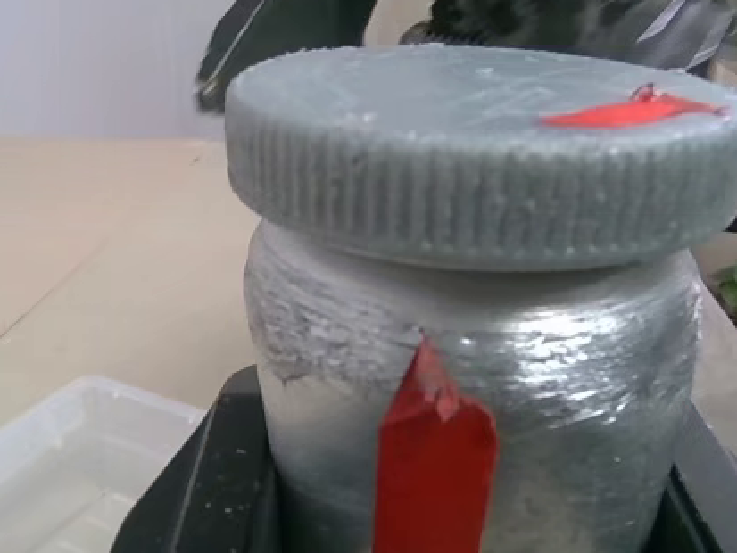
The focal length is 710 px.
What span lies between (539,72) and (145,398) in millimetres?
243

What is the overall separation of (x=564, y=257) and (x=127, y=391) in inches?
10.42

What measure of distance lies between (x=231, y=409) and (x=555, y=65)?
5.2cm

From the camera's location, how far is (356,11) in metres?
0.162

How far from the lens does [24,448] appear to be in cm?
27.3

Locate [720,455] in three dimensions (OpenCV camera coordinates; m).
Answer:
(0.036, 0.018, 0.070)

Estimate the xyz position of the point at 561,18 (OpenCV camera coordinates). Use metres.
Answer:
(0.039, -0.052, 0.145)

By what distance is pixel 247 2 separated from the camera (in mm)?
136

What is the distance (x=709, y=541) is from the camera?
6.0 centimetres

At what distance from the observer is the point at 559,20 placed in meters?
0.145

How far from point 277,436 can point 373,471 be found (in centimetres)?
1.2

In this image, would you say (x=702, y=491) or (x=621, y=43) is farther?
(x=621, y=43)

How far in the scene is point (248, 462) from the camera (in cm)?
6.7

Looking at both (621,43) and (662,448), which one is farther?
(621,43)

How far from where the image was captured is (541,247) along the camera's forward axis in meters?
0.053

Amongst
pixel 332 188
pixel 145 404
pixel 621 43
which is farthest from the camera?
pixel 145 404

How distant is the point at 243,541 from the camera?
59mm

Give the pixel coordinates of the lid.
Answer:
[482,152]
